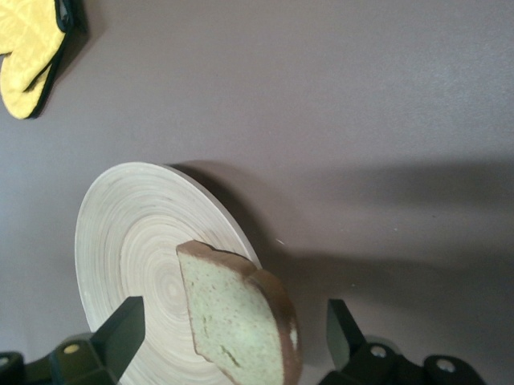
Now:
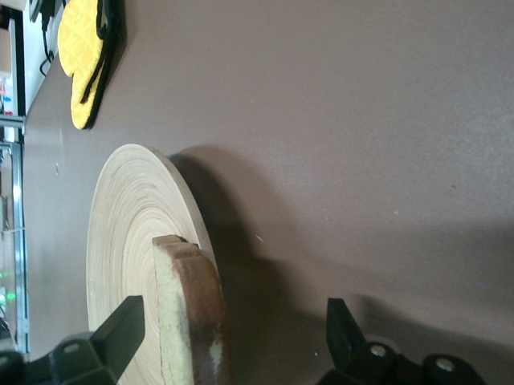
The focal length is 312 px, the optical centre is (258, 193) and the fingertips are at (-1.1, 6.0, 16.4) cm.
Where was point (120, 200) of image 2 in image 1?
[116, 206]
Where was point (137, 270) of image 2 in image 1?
[141, 269]
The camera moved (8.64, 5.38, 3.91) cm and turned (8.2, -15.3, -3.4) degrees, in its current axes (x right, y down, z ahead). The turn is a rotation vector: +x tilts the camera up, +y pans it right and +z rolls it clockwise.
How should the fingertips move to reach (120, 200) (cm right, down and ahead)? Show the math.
Match in image 1: (116, 206)
Lens distortion: small
Corrected for the turn = (116, 206) rotated by (-8.2, 15.3, 3.4) degrees = (205, 243)
Parallax in x = 205 − 120 = 85 px
Pixels from centre = 205 − 258 = -53 px
Depth = (focal length × move right − pixels from centre × move ahead) ÷ parallax = (312 × 8.64 − (-53) × 3.91) ÷ 85 = (2695.68 − (-207.23)) ÷ 85 = 2902.91 ÷ 85 = 34.2 cm
Right of the camera ≈ -15.3 cm
Down from the camera ≈ 0.7 cm
Offset = (right, down, depth) − fingertips = (-15.3, 0.7, 34.2) − (-1.1, 6.0, 16.4) = (-14.2, -5.3, 17.8) cm
Between the fingers? no
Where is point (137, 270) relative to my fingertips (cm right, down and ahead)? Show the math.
Match in image 1: (141, 269)
Lens distortion: small
Corrected for the turn = (141, 269) rotated by (-8.2, 15.3, 3.4) degrees = (221, 307)
Parallax in x = 221 − 137 = 84 px
Pixels from centre = 221 − 258 = -37 px
Depth = (focal length × move right − pixels from centre × move ahead) ÷ parallax = (312 × 8.64 − (-37) × 3.91) ÷ 84 = (2695.68 − (-144.67)) ÷ 84 = 2840.35 ÷ 84 = 33.8 cm
Right of the camera = (x − centre x) × depth ÷ focal length = (137 − 258) × 33.8 ÷ 312 = -13.1 cm
Down from the camera = (y − centre y) × depth ÷ focal length = (270 − 193) × 33.8 ÷ 312 = 8.3 cm
Offset = (right, down, depth) − fingertips = (-13.1, 8.3, 33.8) − (-1.1, 6.0, 16.4) = (-12.0, 2.3, 17.4) cm
Between the fingers? no
